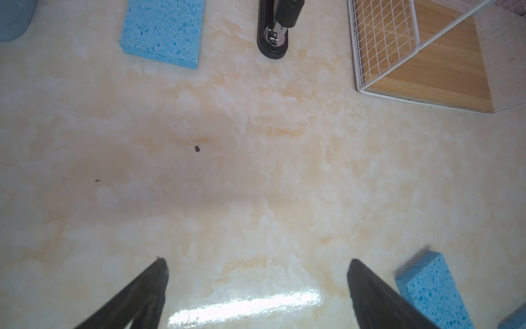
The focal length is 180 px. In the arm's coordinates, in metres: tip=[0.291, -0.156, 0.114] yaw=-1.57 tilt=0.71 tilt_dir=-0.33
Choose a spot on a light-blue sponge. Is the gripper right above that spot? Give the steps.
Light-blue sponge: pixel (161, 28)
Going straight down, the gripper lands at: (227, 236)
Error right in the picture ~ -0.079 m
Error up in the picture ~ 0.205 m
Picture right, in the arm's axes = (cos(yaw), sin(yaw)) = (cos(-1.57), sin(-1.57)) = (0.001, -1.000)
Picture up, in the arm's axes = (-sin(yaw), cos(yaw)) = (1.000, 0.001)
Move = error right * picture right + error up * picture up = -0.079 * (0.001, -1.000) + 0.205 * (1.000, 0.001) = (0.205, 0.079) m
Goal = tip + move = (0.291, -0.156) + (0.205, 0.079) = (0.496, -0.077) m
Distance to move = sqrt(0.205**2 + 0.079**2) = 0.220 m
Lined up (within 0.02 m)? 0.220 >= 0.02, so no
